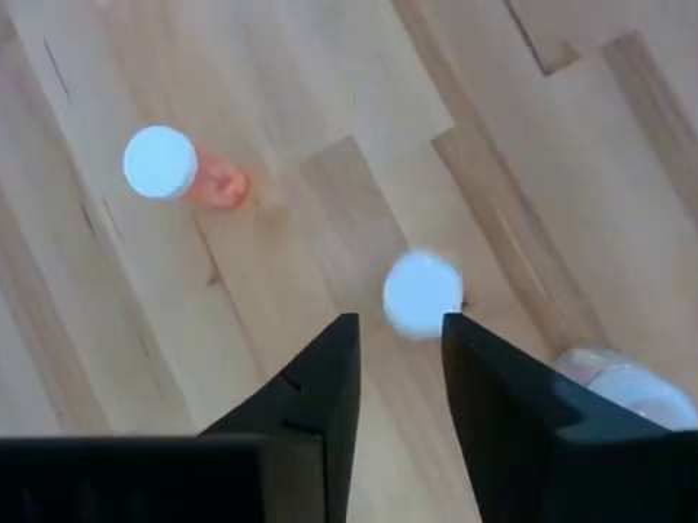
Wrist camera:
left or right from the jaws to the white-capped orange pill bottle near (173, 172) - left
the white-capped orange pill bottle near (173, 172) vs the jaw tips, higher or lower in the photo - higher
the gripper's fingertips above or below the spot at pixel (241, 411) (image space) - above
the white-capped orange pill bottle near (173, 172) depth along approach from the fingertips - 7.2 cm
